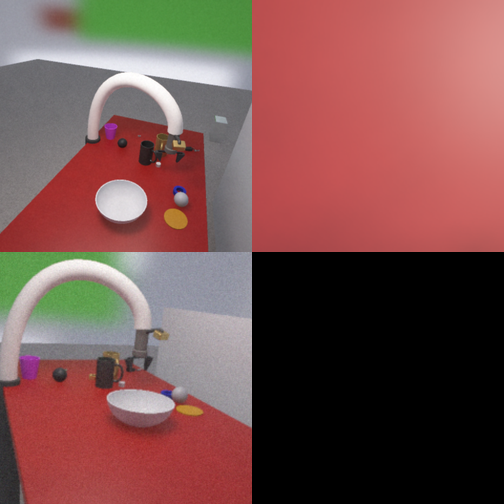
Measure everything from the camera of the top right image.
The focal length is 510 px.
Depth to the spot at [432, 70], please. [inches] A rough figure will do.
about 8 inches
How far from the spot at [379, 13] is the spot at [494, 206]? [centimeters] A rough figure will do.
about 10 centimeters
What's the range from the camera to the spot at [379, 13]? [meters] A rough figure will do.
about 0.21 meters
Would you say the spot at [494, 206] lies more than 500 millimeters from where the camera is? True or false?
false
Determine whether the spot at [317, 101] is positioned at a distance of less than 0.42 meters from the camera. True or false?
true
